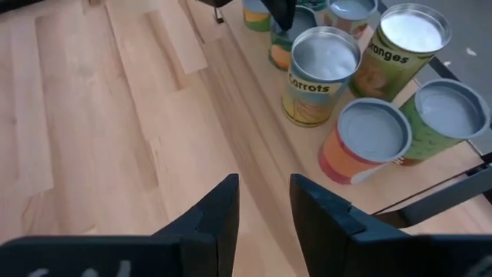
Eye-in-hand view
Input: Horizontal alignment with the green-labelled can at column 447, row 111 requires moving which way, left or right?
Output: right
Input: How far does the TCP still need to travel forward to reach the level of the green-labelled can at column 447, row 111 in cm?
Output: 14.0
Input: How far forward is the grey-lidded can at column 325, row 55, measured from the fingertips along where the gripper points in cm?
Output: 17.1
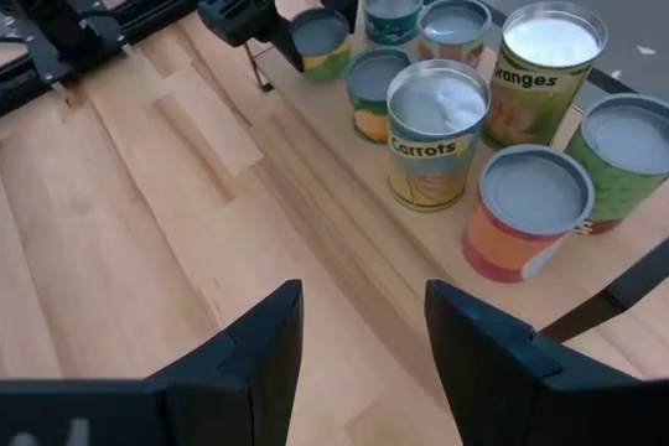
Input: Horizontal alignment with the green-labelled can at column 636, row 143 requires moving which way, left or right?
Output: right
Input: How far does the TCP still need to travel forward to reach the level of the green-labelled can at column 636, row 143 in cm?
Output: 16.5
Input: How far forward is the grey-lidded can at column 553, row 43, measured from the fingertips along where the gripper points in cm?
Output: 21.5
